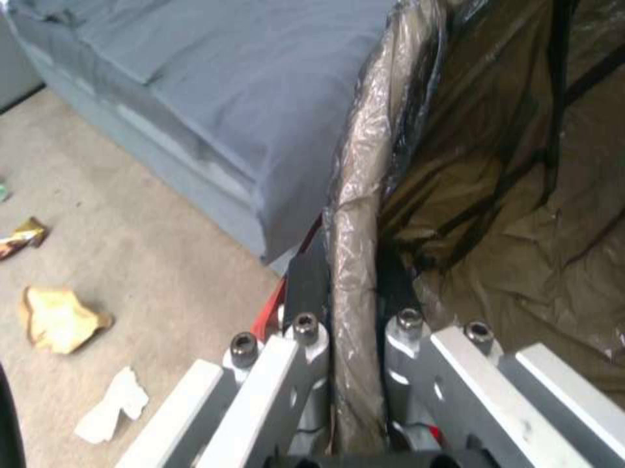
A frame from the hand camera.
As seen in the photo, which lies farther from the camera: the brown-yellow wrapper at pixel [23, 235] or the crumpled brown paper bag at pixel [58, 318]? brown-yellow wrapper
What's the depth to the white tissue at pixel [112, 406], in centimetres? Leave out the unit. 54.0
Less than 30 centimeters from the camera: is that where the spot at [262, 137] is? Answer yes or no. no
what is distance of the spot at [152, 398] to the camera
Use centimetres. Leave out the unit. 55.3
